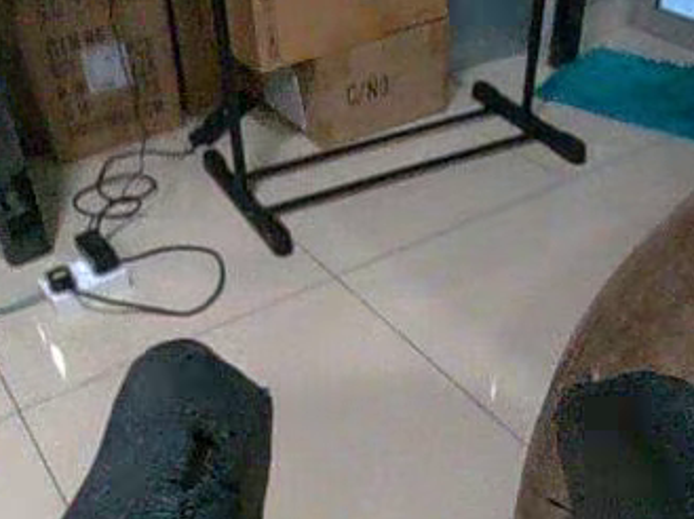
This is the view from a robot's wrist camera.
Seen from the camera, the surface at (53, 395) lies at a depth of 124 cm.
From the surface at (152, 190) to the surface at (127, 306) it is 33 cm.
The straight-line distance between the surface at (222, 332) and the surface at (17, 292) is 37 cm.
Looking at the surface at (17, 292) and the surface at (152, 190), what sits nearer the lens is the surface at (17, 292).
